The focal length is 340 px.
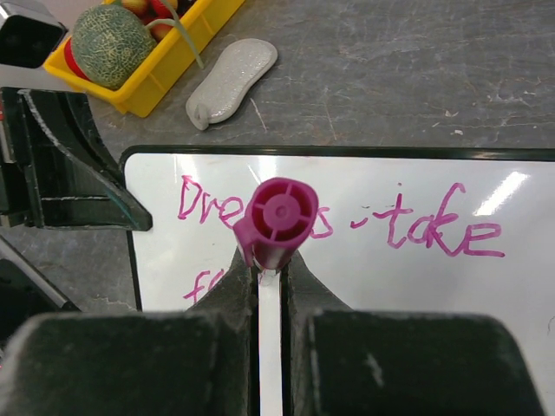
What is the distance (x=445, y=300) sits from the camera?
180 millimetres

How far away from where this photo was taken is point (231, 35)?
1.752 feet

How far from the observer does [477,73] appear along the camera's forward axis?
1.172ft

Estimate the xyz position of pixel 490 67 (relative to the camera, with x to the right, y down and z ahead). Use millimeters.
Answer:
(227, -150, 355)

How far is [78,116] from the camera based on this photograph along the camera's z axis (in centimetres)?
25.2

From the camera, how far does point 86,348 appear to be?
0.033 metres

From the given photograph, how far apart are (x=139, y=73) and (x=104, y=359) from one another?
19.66 inches

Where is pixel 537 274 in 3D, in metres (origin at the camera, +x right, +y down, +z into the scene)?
(0.125, 0.031, 0.160)

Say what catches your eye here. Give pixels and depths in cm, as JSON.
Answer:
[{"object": "pink marker", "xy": [279, 212], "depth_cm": 6.1}]

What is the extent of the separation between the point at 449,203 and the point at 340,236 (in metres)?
0.059

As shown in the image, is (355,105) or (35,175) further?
(355,105)

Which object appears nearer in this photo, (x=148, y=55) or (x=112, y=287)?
(x=112, y=287)

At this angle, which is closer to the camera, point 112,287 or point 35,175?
point 35,175

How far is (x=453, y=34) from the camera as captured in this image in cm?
39.1

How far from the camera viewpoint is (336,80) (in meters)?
0.419

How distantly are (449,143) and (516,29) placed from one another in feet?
0.535

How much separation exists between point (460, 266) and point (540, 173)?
5.6 cm

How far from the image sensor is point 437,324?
3.5 cm
